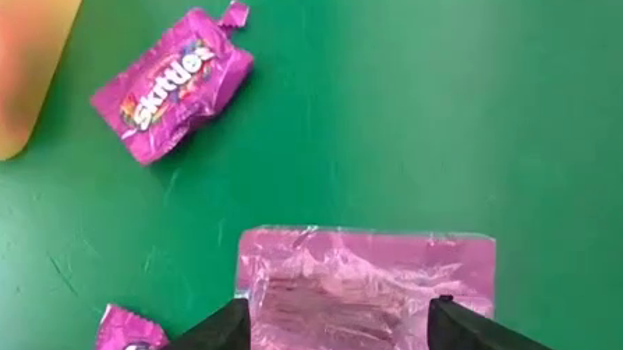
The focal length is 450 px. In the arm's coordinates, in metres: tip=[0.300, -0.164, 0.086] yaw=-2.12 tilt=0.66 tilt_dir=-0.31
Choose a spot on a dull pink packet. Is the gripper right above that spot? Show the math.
Dull pink packet: pixel (368, 303)
Going straight down, the gripper lands at: (361, 341)
Offset right in the picture ≈ 0.003 m
Offset up in the picture ≈ 0.016 m
Picture right, in the arm's axes = (cos(yaw), sin(yaw)) = (cos(-2.12), sin(-2.12)) = (-0.522, -0.853)
Picture up, in the arm's axes = (-sin(yaw), cos(yaw)) = (0.853, -0.522)
Move = offset right × picture right + offset up × picture up = 0.003 × (-0.522, -0.853) + 0.016 × (0.853, -0.522) = (0.012, -0.011) m
Goal = tip + move = (0.300, -0.164) + (0.012, -0.011) = (0.312, -0.175) m
Length of the move = √(0.012² + (-0.011)²) = 0.016 m
Lined up (within 0.02 m)? 0.016 < 0.02, so yes
